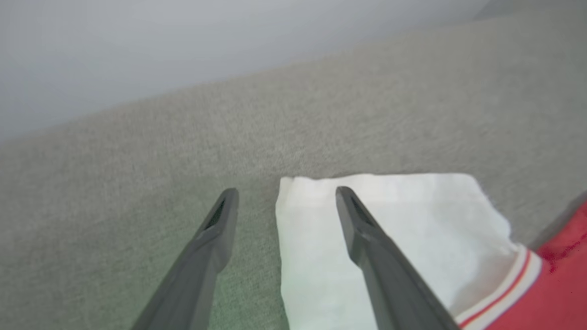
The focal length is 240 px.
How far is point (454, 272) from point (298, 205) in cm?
11.0

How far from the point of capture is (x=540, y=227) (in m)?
0.21

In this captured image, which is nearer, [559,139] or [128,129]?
[128,129]

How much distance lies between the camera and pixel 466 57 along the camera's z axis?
27.1 cm

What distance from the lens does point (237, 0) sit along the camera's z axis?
0.936ft

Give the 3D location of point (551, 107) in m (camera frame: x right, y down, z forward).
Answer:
(0.315, -0.070, 0.289)

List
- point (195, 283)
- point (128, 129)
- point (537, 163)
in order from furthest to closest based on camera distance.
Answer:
point (537, 163), point (128, 129), point (195, 283)

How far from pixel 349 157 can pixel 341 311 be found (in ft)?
0.37

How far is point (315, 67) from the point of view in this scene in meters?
0.24

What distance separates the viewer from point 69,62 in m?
0.28

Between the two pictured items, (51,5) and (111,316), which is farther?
(51,5)

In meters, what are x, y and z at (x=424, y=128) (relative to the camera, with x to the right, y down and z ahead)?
(0.125, -0.035, 0.236)

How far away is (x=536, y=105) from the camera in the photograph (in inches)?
11.19

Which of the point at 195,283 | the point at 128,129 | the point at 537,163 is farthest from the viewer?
the point at 537,163

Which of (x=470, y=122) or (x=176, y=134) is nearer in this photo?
(x=176, y=134)

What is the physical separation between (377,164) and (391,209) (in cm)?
4.5

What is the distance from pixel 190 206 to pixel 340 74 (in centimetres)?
18.6

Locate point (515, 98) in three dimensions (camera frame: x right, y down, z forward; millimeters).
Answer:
(261, -79, 283)

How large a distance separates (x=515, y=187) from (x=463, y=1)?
0.38 m

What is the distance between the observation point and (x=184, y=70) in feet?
1.15

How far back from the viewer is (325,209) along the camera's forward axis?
0.17m

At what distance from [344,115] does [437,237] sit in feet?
0.40

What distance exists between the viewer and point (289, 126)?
0.699ft
